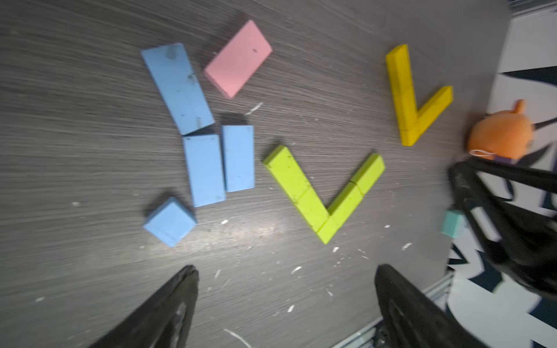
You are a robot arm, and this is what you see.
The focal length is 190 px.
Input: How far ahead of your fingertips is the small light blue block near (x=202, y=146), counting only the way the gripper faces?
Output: Close to 3.9 in.
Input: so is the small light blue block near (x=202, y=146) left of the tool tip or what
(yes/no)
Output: Yes
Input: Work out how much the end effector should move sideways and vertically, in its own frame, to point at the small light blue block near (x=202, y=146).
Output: The gripper should go 2.8 in to the left and 1.0 in up.
